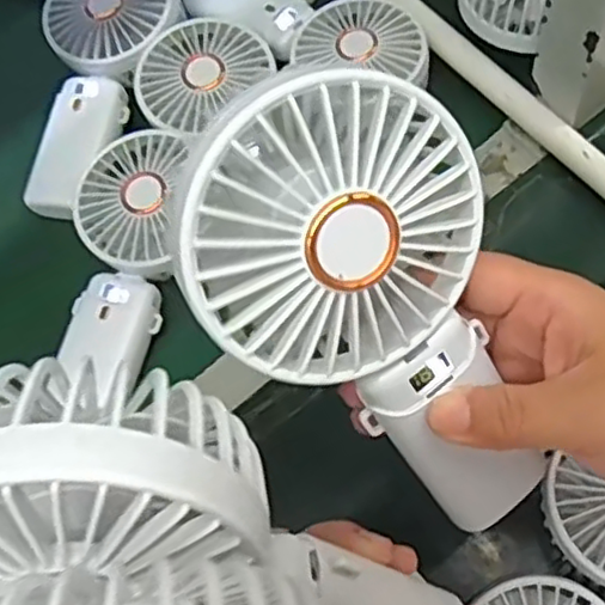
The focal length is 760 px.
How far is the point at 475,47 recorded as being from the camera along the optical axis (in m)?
0.480

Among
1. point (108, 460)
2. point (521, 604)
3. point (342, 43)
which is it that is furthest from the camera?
point (342, 43)

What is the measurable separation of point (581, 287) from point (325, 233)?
0.320 ft

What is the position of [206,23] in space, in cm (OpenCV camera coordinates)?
(-5.9, -18.1, 50.8)

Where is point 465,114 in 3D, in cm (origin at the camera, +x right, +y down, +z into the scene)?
(10.9, -12.5, 49.3)

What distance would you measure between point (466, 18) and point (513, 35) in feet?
0.119

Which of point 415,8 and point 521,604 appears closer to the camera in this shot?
point 521,604

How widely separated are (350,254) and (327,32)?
0.331 metres

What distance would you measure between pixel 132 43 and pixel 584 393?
40.0 cm

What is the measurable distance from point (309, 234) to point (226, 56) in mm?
334

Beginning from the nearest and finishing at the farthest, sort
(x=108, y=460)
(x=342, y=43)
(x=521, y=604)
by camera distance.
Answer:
(x=108, y=460) < (x=521, y=604) < (x=342, y=43)

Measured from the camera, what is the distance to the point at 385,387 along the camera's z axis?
24.5cm

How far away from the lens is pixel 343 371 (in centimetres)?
22.6

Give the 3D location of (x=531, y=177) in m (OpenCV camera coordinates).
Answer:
(0.145, -0.079, 0.464)

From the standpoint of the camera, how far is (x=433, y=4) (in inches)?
19.57

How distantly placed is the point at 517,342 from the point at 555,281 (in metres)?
0.026

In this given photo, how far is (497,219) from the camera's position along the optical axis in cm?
45.6

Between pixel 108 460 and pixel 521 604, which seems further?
pixel 521 604

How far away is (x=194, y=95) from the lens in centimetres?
49.3

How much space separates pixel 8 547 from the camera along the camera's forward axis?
18.3 cm

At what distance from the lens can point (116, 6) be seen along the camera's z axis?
0.522 m

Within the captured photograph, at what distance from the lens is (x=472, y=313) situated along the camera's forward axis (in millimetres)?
264
